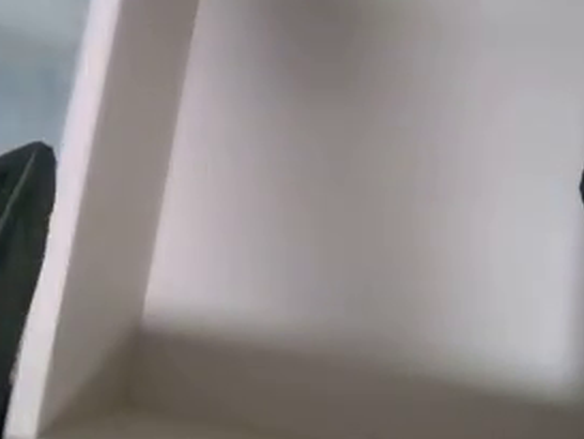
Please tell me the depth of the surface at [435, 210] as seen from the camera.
about 0.475m

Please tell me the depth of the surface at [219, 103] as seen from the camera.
about 0.484m

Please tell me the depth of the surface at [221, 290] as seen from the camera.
about 0.495m

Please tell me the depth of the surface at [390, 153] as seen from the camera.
about 0.478m

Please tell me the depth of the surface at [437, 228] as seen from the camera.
about 0.475m

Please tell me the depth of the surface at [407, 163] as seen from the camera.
about 0.477m

